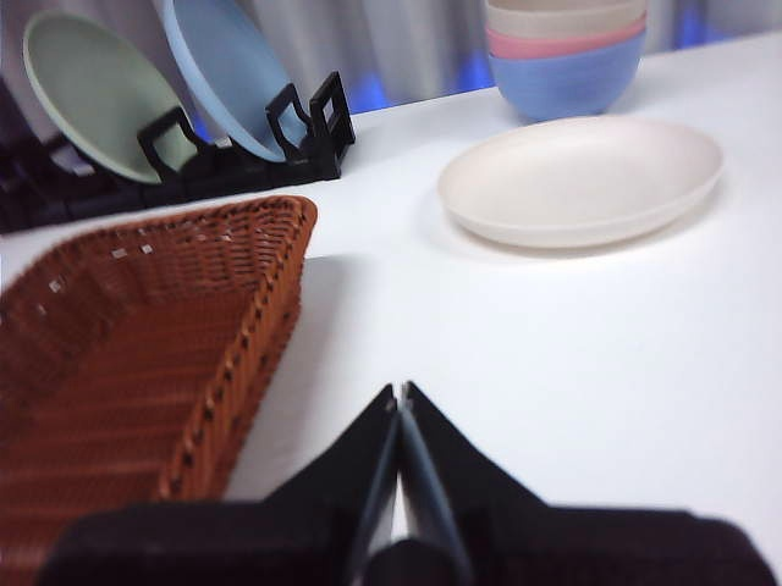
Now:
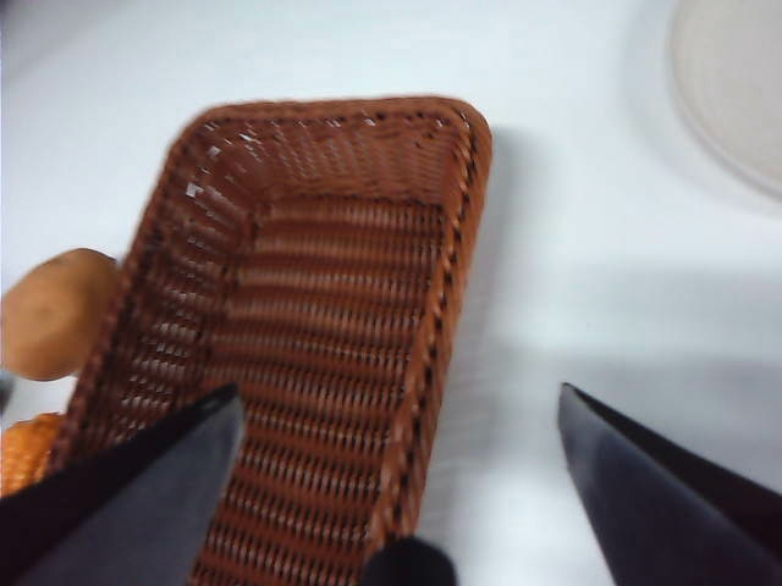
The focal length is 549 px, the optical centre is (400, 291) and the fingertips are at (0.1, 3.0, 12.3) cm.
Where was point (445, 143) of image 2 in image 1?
[282, 225]
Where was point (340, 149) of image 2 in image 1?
[197, 248]
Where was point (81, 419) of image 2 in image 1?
out of view
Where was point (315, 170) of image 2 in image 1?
[173, 273]
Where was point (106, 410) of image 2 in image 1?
out of view
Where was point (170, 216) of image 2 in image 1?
[27, 299]
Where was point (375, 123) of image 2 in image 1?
[229, 219]
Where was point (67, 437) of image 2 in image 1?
out of view
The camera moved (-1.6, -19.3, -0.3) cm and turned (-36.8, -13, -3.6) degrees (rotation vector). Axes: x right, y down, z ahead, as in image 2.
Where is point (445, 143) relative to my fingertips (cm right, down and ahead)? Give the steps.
Match in image 1: (282, 225)
Lens distortion: small
Corrected for the turn = (282, 225) rotated by (36.8, 13, 3.6) degrees = (414, -232)
Parallax in y = -232 − 143 = -375 px
Pixels from centre = -232 − 291 = -523 px
Depth = (focal length × move down − pixels from centre × move ahead) / parallax = (549 × (-19.3) − (-523) × (-0.3)) / (-375) = (-10595.7 − 156.9) / (-375) = -10752.6 / (-375) = 28.7 cm
Right of the camera = (x − centre x) × depth / focal length = (445 − 400) × 28.7 / 549 = 2.4 cm
Down from the camera = (y − centre y) × depth / focal length = (143 − 291) × 28.7 / 549 = -7.7 cm
Offset = (right, down, depth) − fingertips = (2.4, -7.7, 28.7) − (0.1, 3.0, 12.3) = (2.3, -10.7, 16.4) cm
If I closed now, would that point be between the fingertips? no
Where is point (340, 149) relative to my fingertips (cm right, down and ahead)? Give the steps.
Match in image 1: (197, 248)
Lens distortion: small
Corrected for the turn = (197, 248) rotated by (36.8, 13, 3.6) degrees = (310, -187)
Parallax in y = -187 − 149 = -336 px
Pixels from centre = -187 − 291 = -478 px
Depth = (focal length × move down − pixels from centre × move ahead) / parallax = (549 × (-19.3) − (-478) × (-0.3)) / (-336) = (-10595.7 − 143.4) / (-336) = -10739.1 / (-336) = 32.0 cm
Right of the camera = (x − centre x) × depth / focal length = (340 − 400) × 32.0 / 549 = -3.5 cm
Down from the camera = (y − centre y) × depth / focal length = (149 − 291) × 32.0 / 549 = -8.3 cm
Offset = (right, down, depth) − fingertips = (-3.5, -8.3, 32.0) − (0.1, 3.0, 12.3) = (-3.6, -11.3, 19.7) cm
If I closed now, would that point be between the fingertips? no
